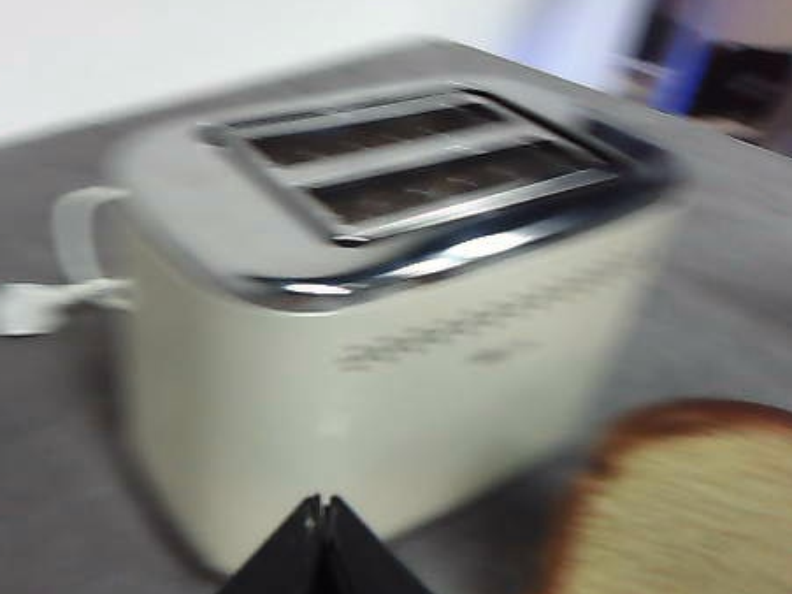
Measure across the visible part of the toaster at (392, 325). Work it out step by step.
Real size ≈ 21.7 cm
Opposite edges: (343, 92), (433, 515)
Size in pixels = √((433 - 343)² + (515 - 92)²) = 432 px
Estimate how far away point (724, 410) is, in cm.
29.1
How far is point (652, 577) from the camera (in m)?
0.32
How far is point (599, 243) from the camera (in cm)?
33.7
